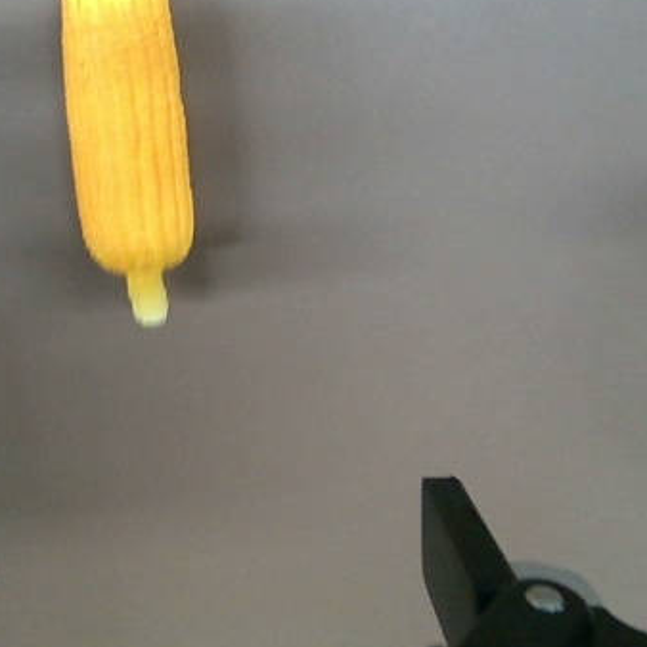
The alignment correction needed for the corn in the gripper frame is 0.041 m left and 0.108 m up.
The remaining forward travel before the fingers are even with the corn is 0.145 m.
